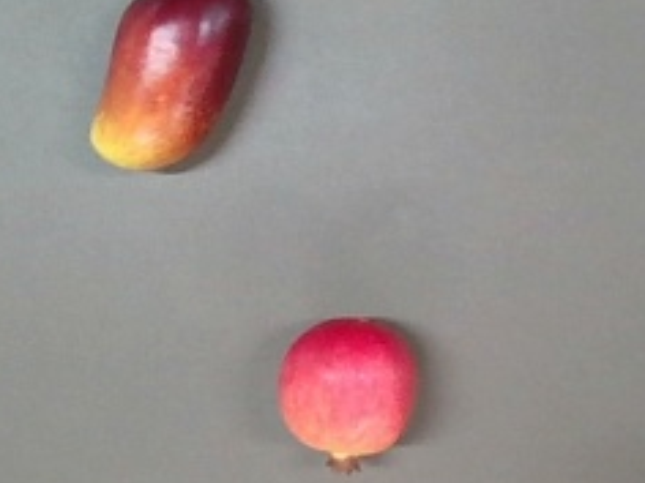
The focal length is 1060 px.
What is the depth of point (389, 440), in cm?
58.9
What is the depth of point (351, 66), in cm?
60.4
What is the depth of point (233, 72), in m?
0.58
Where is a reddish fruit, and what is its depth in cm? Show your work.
Position in the image: (181, 39)
Endpoints: (113, 52), (232, 83)
Size in pixels = √((232 − 113)² + (83 − 52)²) = 123 px
Physical size ≈ 6.4 cm
Depth = focal length × physical size ÷ size in pixels = 1060 × 6.4 ÷ 123 = 55.2 cm
